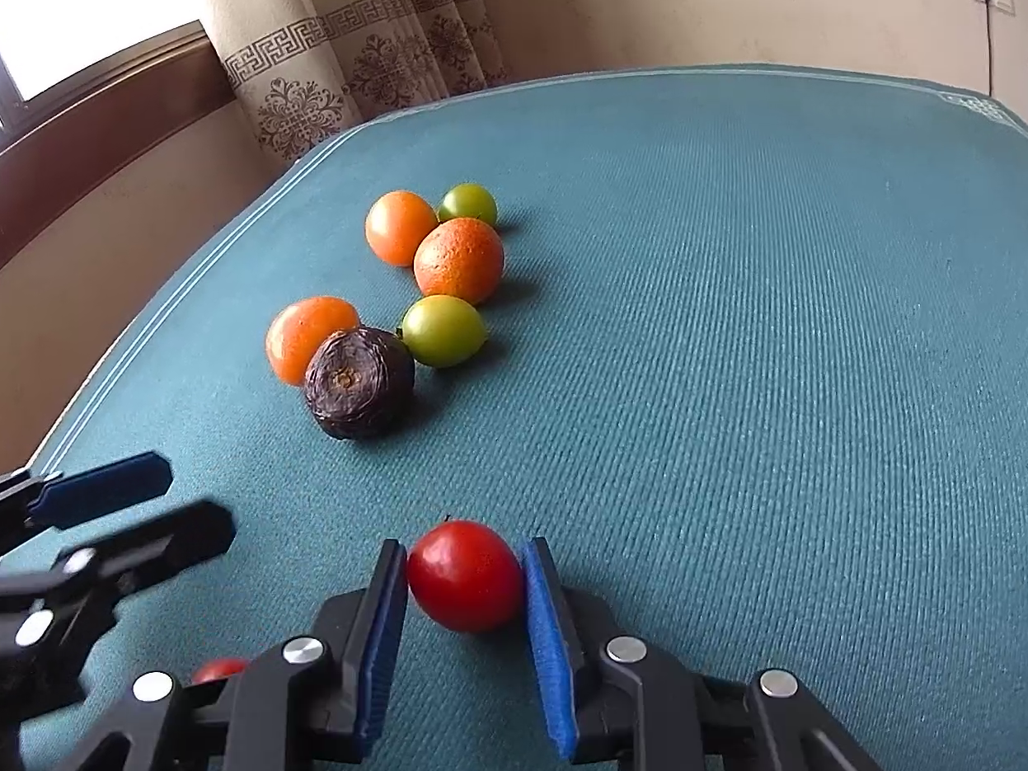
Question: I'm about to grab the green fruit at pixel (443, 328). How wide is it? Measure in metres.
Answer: The physical width of the green fruit at pixel (443, 328) comes out to 0.028m.

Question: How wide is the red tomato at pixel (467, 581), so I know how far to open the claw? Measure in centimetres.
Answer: The red tomato at pixel (467, 581) has a width of 2.6cm.

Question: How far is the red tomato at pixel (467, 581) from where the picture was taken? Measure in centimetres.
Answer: The z-distance from the camera to the red tomato at pixel (467, 581) is 11.3cm.

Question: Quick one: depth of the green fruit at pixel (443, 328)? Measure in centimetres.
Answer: The green fruit at pixel (443, 328) appears at a camera distance of 18.1cm.

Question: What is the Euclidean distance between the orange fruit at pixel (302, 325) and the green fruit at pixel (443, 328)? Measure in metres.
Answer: Measured point to point, the orange fruit at pixel (302, 325) and the green fruit at pixel (443, 328) are 0.060m apart.

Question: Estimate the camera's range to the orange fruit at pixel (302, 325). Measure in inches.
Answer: From the viewpoint of this photo, the orange fruit at pixel (302, 325) is 7.7in away.

